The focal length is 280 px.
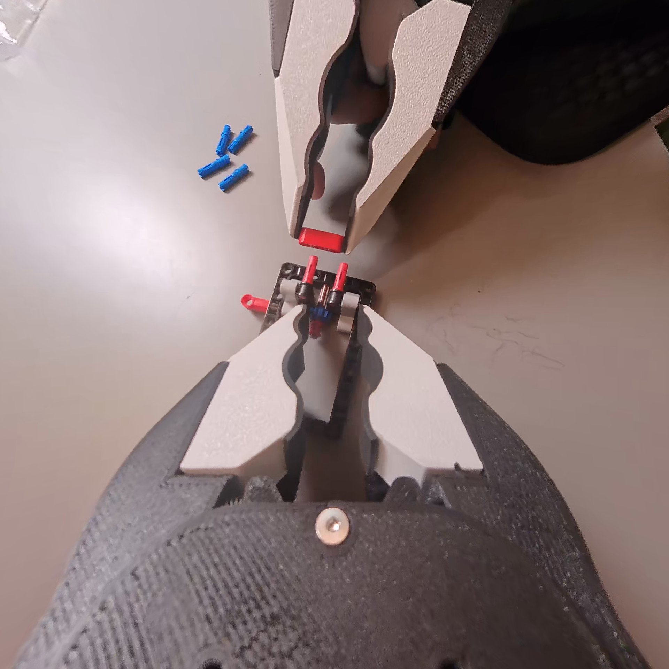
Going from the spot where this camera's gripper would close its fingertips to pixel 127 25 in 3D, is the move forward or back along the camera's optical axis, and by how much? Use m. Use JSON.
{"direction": "forward", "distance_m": 0.085}

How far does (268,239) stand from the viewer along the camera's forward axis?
0.593 feet

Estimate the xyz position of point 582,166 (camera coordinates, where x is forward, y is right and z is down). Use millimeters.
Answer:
(197, 174, -118)

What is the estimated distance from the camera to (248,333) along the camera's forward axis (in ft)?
0.54

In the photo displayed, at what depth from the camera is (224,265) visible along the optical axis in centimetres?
17.5

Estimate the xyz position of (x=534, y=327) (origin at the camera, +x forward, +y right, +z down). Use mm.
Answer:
(164, 117, -4)

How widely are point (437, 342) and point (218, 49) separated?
292 millimetres

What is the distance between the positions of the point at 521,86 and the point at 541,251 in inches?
4.64

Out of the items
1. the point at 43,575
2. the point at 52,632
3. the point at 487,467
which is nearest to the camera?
the point at 52,632

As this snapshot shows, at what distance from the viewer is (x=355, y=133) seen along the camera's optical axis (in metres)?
0.20

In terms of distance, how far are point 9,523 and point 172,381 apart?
95 mm

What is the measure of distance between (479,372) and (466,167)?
0.475 feet

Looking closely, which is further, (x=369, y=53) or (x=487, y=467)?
(x=369, y=53)

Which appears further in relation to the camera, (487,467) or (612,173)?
(612,173)

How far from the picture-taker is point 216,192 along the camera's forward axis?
0.19 metres

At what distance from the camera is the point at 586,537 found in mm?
134

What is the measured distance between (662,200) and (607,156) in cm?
4.6

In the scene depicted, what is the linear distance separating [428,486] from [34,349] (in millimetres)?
216

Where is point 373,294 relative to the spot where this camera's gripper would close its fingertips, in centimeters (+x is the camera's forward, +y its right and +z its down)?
(1.0, 2.2, -0.9)

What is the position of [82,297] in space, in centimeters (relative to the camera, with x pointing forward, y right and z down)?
(16.9, -15.2, -2.2)

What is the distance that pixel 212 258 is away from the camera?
17.7cm

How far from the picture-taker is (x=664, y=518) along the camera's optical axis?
0.14m

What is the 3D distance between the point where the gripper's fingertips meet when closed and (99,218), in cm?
16.9

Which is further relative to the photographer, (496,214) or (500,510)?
(496,214)

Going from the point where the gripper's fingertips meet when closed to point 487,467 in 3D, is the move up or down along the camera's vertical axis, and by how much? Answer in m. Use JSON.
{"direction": "down", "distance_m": 0.045}

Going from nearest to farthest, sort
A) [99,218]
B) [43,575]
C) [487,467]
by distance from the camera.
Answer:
1. [487,467]
2. [43,575]
3. [99,218]

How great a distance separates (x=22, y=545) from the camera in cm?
13.2
